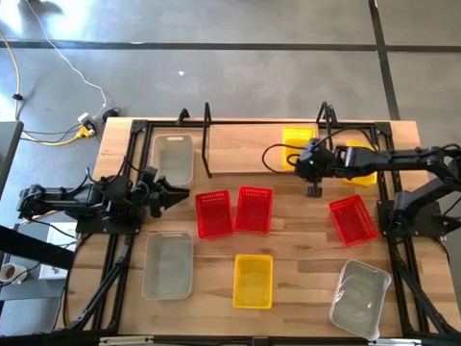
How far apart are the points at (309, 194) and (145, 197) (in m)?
0.480
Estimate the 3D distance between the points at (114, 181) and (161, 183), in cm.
19.3
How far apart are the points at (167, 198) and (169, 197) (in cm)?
0.6
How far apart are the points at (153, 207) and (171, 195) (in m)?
0.075
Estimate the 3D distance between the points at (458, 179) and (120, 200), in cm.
81.9
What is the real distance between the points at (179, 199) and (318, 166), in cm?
40.4
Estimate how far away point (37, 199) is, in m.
0.853
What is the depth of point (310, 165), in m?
0.900
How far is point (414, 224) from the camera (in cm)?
93.0
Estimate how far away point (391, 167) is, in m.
0.740
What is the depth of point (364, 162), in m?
0.761
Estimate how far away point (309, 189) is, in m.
0.932
